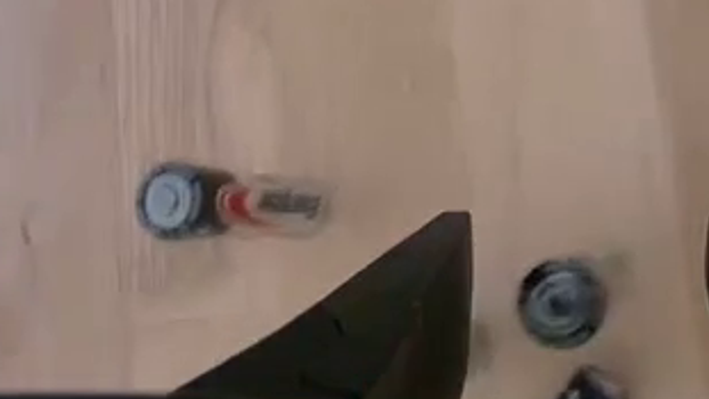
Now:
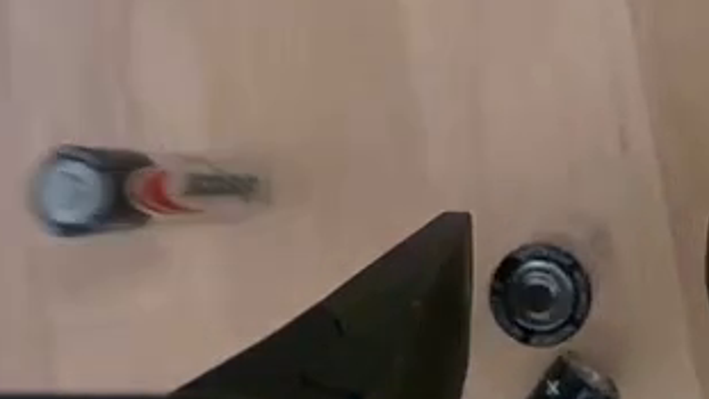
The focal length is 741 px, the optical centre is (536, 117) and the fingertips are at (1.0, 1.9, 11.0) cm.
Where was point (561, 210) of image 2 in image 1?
[589, 234]
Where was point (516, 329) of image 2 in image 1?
[537, 334]
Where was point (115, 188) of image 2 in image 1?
[203, 200]
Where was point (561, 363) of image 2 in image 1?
[582, 375]
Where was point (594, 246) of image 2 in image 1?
[612, 263]
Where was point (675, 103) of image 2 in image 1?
[691, 137]
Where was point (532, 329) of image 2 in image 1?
[551, 335]
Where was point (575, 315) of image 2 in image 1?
[590, 321]
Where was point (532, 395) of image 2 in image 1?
out of view
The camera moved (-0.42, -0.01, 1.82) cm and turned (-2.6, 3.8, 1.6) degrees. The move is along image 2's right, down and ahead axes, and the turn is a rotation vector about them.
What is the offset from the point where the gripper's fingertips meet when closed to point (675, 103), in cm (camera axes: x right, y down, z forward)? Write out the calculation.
Same point in image 1: (691, 137)
Lens distortion: small
Corrected for the turn = (691, 137) rotated by (2.6, -3.8, -1.6) degrees = (640, 100)
Shift in x = 640 - 675 = -35 px
Pixels from centre = 640 - 536 = 104 px
Depth = (focal length · move right - pixels from centre · move ahead) / shift = (741 · (-0.42) - 104 · 1.82) / (-35) = (-311.22 - 189.28) / (-35) = -500.5 / (-35) = 14.3 cm
Right of the camera = (x - centre x) · depth / focal length = (675 - 536) · 14.3 / 741 = 2.7 cm
Down from the camera = (y - centre y) · depth / focal length = (103 - 117) · 14.3 / 741 = -0.3 cm
From the fingertips = (right, down, depth) - fingertips = (2.7, -0.3, 14.3) - (1.0, 1.9, 11.0) = (1.7, -2.2, 3.3) cm
Between the fingers? no
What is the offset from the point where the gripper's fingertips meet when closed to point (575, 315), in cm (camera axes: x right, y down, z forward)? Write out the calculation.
Same point in image 1: (590, 321)
Lens distortion: small
Corrected for the turn = (590, 321) rotated by (2.6, -3.8, -1.6) degrees = (546, 284)
Shift in y = 284 - 315 = -31 px
Pixels from centre = 284 - 117 = 167 px
Depth = (focal length · move down - pixels from centre · move ahead) / shift = (741 · (-0.01) - 167 · 1.82) / (-31) = (-7.41 - 303.94) / (-31) = -311.35 / (-31) = 10.0 cm
Right of the camera = (x - centre x) · depth / focal length = (575 - 536) · 10.0 / 741 = 0.5 cm
Down from the camera = (y - centre y) · depth / focal length = (315 - 117) · 10.0 / 741 = 2.7 cm
From the fingertips = (right, down, depth) - fingertips = (0.5, 2.7, 10.0) - (1.0, 1.9, 11.0) = (-0.5, 0.8, -1.0) cm
Between the fingers? yes
